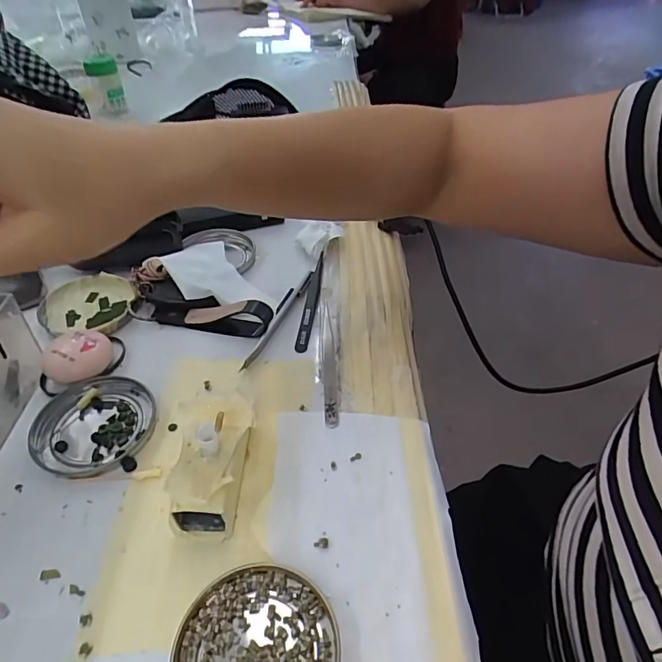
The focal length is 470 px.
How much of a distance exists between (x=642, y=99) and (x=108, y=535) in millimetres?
380

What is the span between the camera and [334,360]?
37.9cm

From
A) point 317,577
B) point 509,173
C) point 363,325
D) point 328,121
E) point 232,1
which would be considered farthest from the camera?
point 232,1

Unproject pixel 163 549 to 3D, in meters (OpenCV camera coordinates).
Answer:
(-0.096, 0.126, 0.268)

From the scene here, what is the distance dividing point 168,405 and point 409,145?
24.8 cm

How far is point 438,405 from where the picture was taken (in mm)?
1285

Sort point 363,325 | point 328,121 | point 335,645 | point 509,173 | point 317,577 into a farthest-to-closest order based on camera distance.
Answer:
point 363,325, point 509,173, point 328,121, point 317,577, point 335,645

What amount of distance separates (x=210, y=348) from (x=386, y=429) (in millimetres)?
162

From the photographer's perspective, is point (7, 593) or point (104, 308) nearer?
point (7, 593)

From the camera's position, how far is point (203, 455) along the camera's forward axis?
0.897 ft

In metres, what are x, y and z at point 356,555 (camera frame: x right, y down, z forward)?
(0.015, 0.129, 0.267)

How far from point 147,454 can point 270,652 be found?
0.145m

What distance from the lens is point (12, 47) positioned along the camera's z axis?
514mm

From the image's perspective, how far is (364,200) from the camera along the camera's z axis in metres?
0.319

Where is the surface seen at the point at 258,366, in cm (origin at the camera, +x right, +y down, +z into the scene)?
(-5.7, 2.8, 36.9)

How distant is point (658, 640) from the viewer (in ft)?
0.676

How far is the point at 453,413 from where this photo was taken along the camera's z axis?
1276mm

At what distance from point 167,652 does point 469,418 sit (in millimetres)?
1135

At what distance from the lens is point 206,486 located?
0.844ft

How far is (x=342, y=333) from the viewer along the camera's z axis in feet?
1.315

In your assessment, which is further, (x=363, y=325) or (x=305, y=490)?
(x=363, y=325)

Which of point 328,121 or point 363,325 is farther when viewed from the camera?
point 363,325

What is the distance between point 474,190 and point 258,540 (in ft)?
0.900
